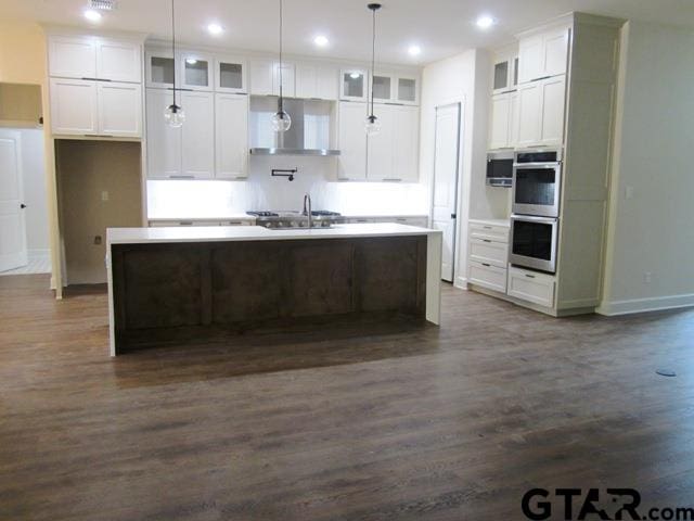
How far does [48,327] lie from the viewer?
5078 millimetres

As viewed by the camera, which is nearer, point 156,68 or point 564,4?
point 564,4

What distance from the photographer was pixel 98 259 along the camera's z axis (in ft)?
23.3

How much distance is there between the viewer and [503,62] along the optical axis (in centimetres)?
663

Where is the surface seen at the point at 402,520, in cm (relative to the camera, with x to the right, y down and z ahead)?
(23, 107, 228)

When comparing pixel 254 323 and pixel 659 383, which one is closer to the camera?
pixel 659 383

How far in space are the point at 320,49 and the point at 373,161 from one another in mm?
1680

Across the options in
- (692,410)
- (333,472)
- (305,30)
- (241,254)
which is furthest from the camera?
(305,30)

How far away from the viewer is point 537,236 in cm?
586

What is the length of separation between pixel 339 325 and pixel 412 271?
893mm

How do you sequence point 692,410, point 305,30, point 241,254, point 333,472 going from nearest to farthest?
point 333,472 → point 692,410 → point 241,254 → point 305,30

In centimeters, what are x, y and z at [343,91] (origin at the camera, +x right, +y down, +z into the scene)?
(-5, -230, 753)

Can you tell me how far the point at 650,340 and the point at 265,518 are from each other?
13.3 ft

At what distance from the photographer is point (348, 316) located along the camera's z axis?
5.26 m

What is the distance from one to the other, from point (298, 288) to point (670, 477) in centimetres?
321

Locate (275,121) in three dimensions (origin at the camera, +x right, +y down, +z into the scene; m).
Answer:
(-0.62, -1.21, 4.79)

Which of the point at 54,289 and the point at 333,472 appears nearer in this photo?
the point at 333,472

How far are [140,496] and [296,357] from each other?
2.01 m

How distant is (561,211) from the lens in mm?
5586

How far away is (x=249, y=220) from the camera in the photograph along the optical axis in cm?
697

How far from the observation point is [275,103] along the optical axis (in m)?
7.41

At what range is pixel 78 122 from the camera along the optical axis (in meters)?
6.25

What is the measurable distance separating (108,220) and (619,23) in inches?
247
